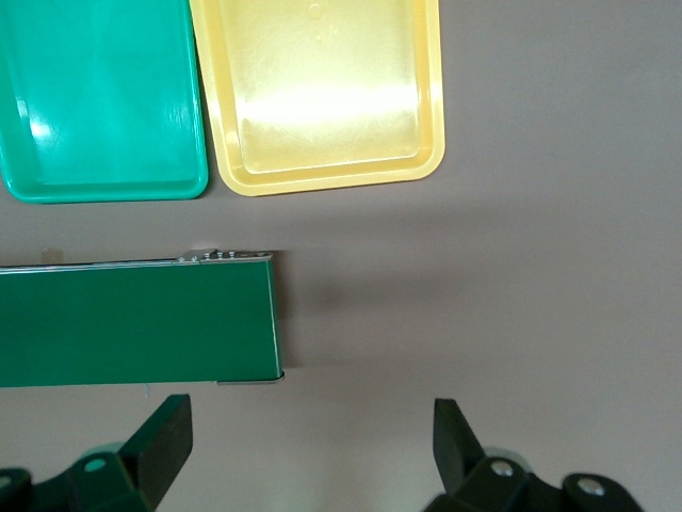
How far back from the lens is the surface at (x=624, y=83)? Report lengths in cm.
47.3cm
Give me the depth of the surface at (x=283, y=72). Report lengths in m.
0.480m
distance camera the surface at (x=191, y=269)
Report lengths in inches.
18.6in
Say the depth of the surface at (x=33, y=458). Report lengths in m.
0.626m
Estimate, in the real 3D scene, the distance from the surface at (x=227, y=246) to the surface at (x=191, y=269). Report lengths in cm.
7.3cm
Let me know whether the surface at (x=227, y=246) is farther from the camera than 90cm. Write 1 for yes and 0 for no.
0
